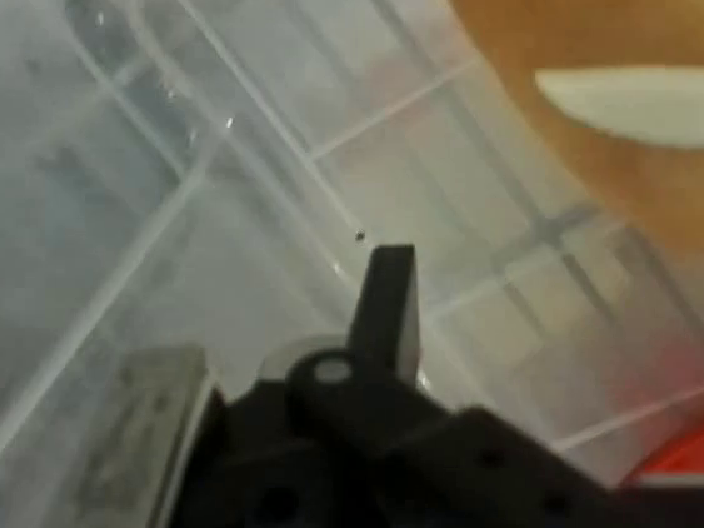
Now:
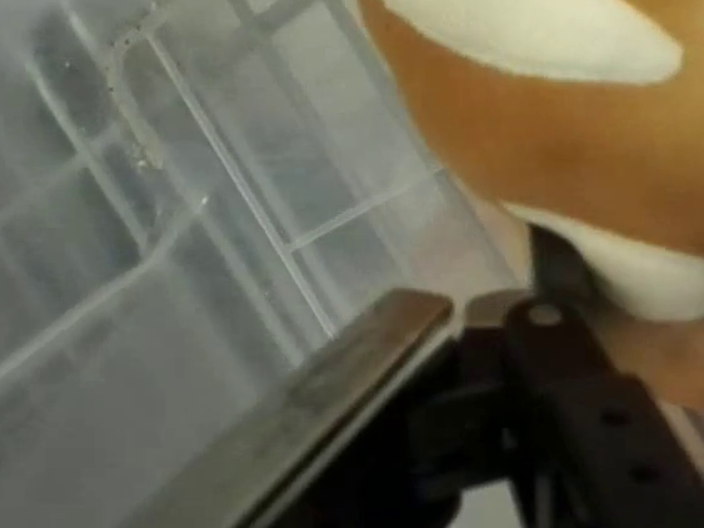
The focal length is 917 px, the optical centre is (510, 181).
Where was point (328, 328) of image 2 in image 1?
[351, 222]
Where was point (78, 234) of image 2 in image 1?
[130, 162]
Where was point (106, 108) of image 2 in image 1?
[130, 46]
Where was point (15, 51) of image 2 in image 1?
[45, 5]
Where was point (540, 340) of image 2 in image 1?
on the gripper
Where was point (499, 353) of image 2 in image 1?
on the gripper
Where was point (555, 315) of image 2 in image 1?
on the gripper
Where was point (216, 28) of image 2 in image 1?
out of view
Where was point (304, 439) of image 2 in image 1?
on the gripper
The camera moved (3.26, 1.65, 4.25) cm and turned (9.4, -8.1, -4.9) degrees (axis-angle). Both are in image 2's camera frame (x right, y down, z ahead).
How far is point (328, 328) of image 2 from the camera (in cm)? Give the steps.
In image 1: (351, 222)
Lens distortion: small
Corrected for the turn = (351, 222) rotated by (-9.4, 8.1, 4.9) degrees = (471, 365)
Parallax in x = 471 - 328 = 143 px
Pixels from centre = 471 - 510 = -39 px
Depth = (focal length × move right - pixels from centre × move ahead) / parallax = (917 × 3.26 - (-39) × 4.25) / 143 = (2989.42 - (-165.75)) / 143 = 3155.17 / 143 = 22.1 cm
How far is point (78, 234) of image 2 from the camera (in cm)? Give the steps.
In image 1: (130, 162)
Lens distortion: small
Corrected for the turn = (130, 162) rotated by (-9.4, 8.1, 4.9) degrees = (269, 285)
Parallax in x = 269 - 78 = 191 px
Pixels from centre = 269 - 510 = -241 px
Depth = (focal length × move right - pixels from centre × move ahead) / parallax = (917 × 3.26 - (-241) × 4.25) / 191 = (2989.42 - (-1024.25)) / 191 = 4013.67 / 191 = 21.0 cm
